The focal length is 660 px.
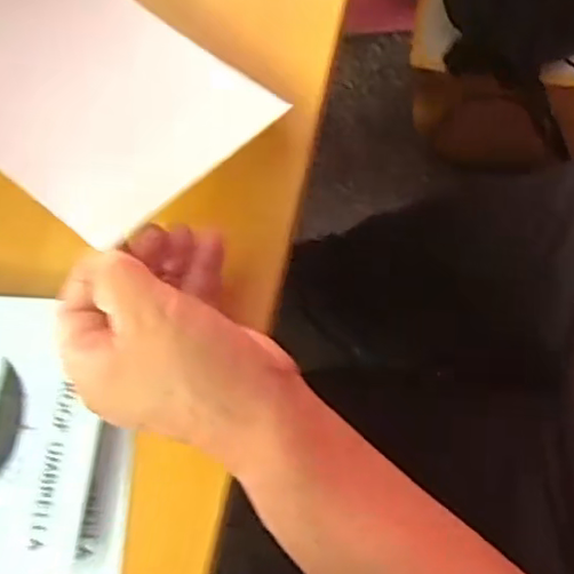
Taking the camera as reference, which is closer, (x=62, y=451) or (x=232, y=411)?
(x=232, y=411)

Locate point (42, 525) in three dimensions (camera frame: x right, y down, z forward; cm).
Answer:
(-9.9, 10.0, 30.5)

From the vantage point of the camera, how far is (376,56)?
3.317ft

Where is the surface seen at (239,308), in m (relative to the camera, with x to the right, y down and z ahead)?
(-0.019, 0.009, 0.309)

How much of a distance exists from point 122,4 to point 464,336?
0.305 m

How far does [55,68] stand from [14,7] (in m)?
0.038

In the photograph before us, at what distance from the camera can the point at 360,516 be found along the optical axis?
238 millimetres

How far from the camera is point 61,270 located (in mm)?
349

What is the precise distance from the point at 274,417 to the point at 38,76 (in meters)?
0.204

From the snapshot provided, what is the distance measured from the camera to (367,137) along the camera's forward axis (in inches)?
40.25

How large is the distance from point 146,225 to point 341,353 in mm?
279

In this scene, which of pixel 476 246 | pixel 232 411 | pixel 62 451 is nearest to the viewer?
pixel 232 411

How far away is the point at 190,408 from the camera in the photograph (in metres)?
0.251

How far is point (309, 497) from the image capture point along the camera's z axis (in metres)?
0.239

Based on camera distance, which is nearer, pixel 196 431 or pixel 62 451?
pixel 196 431

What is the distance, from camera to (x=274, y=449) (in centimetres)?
24.5

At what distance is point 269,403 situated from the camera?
254 mm

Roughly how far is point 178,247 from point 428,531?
161mm

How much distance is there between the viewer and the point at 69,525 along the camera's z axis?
305 mm

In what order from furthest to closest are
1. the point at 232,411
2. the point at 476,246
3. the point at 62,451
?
1. the point at 476,246
2. the point at 62,451
3. the point at 232,411

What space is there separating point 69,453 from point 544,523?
265mm

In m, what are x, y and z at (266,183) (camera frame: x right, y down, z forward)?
(-0.007, -0.050, 0.325)
